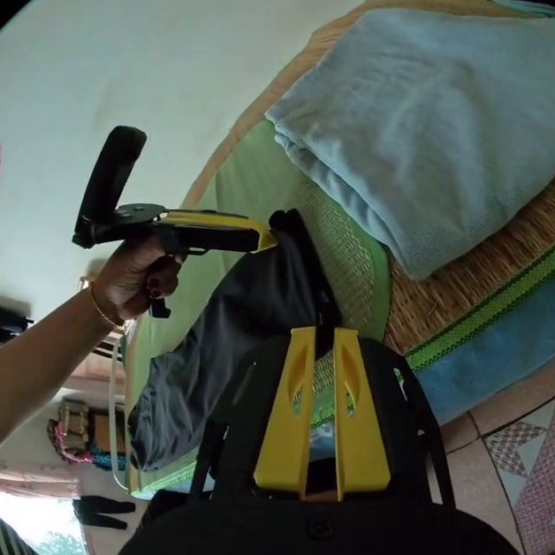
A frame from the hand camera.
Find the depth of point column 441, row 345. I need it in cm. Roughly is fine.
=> 14 centimeters.
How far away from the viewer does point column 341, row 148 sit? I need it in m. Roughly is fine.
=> 0.24 meters.
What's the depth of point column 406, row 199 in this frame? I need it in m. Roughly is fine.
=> 0.16 meters.
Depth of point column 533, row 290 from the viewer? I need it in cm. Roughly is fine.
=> 10 centimeters.
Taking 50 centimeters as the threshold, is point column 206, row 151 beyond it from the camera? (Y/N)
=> Y.
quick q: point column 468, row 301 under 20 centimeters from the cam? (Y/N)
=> Y.
